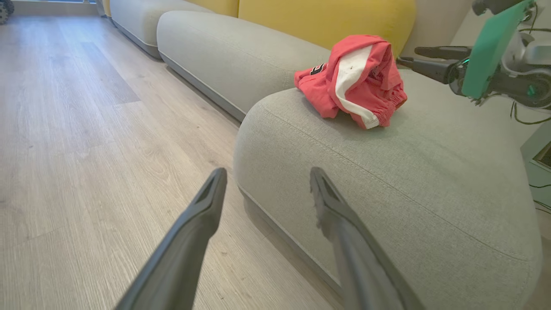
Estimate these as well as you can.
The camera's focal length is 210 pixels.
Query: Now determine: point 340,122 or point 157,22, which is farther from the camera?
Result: point 157,22
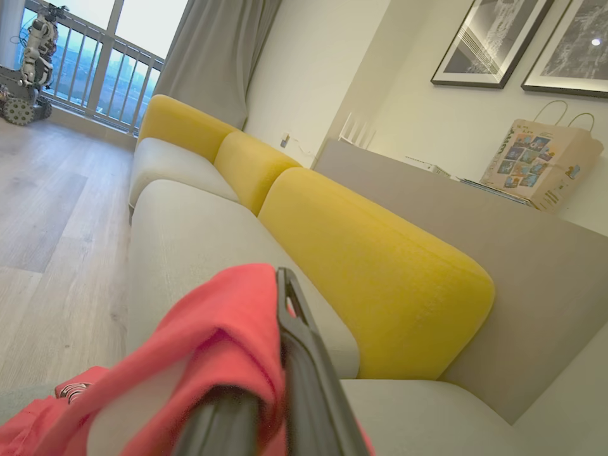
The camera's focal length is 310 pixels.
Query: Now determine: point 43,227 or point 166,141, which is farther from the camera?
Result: point 166,141
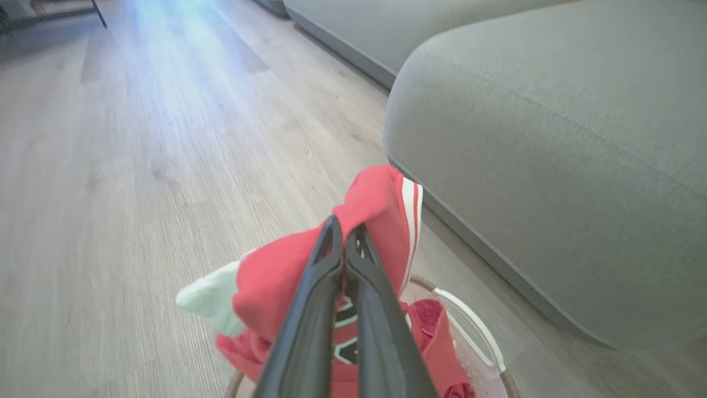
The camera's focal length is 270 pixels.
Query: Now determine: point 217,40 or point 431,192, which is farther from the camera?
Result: point 217,40
